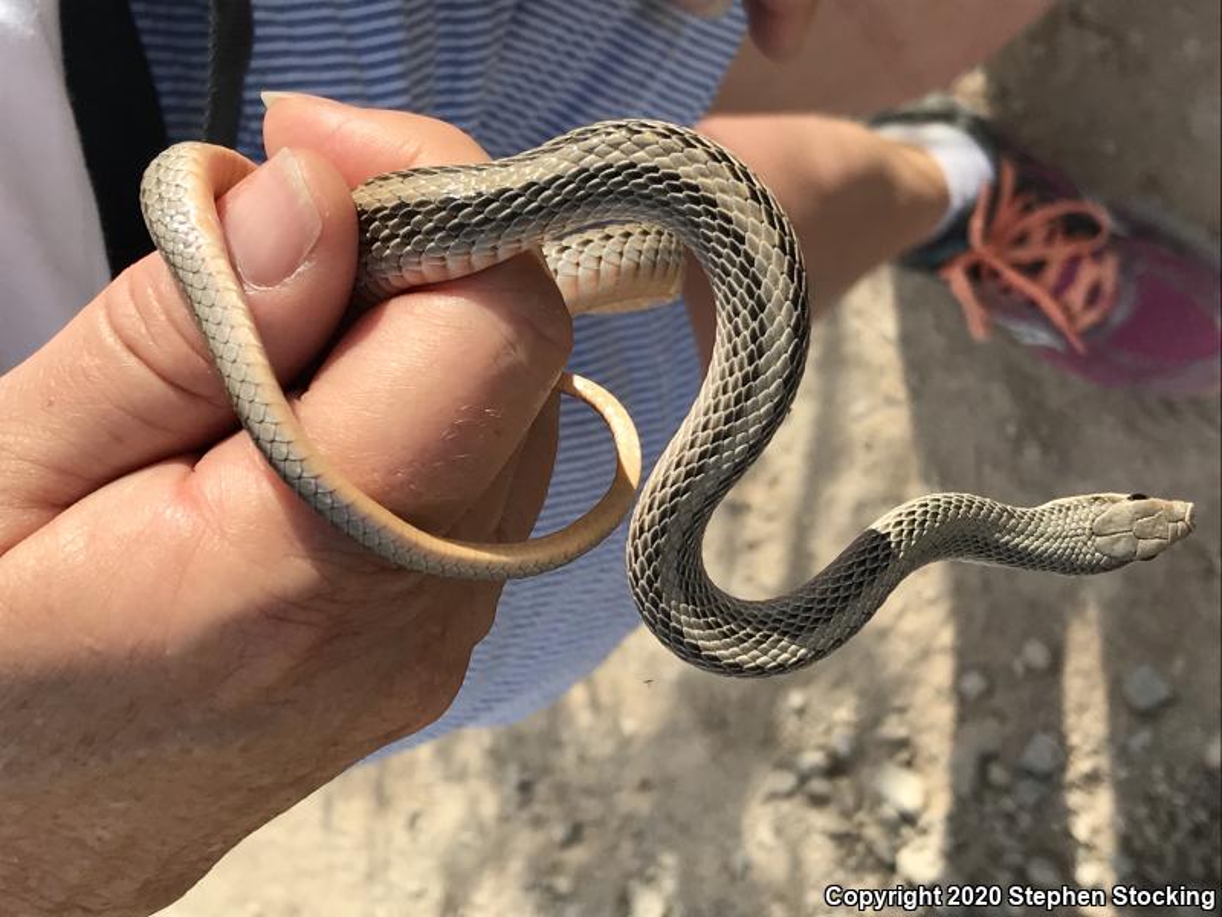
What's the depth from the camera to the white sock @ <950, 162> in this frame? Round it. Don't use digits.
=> eighty-seven centimetres
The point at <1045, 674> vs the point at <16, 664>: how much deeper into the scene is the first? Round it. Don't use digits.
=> forty centimetres
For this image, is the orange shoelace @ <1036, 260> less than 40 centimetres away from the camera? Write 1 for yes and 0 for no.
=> 0
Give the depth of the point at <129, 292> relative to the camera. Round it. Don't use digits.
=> forty-five centimetres
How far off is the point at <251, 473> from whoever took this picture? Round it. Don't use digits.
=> forty-five centimetres
